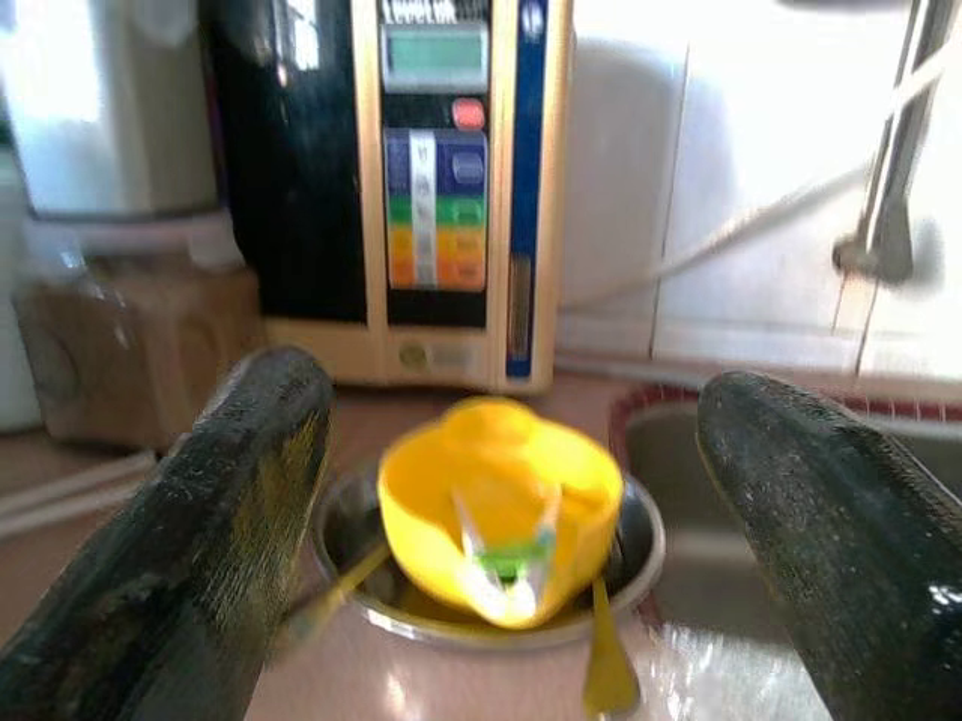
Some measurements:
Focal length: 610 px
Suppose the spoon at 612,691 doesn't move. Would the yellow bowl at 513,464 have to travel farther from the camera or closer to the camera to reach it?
closer
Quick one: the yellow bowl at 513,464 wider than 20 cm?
No.
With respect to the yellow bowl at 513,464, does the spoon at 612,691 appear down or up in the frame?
down
